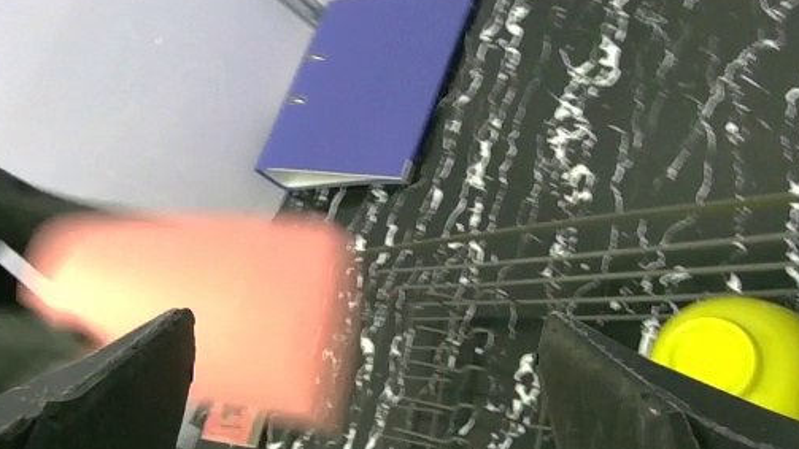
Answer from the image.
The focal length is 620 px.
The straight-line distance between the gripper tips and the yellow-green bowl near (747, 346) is 29.8 cm.
